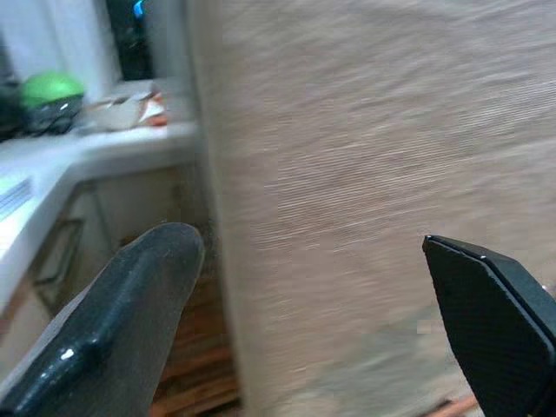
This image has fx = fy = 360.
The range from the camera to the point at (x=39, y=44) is 87 centimeters.
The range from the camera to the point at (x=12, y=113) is 83 centimeters.
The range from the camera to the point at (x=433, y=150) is 24 centimeters.
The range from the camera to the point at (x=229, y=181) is 20 centimeters.
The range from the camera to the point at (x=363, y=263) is 25 centimeters.
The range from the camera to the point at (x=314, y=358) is 27 centimeters.
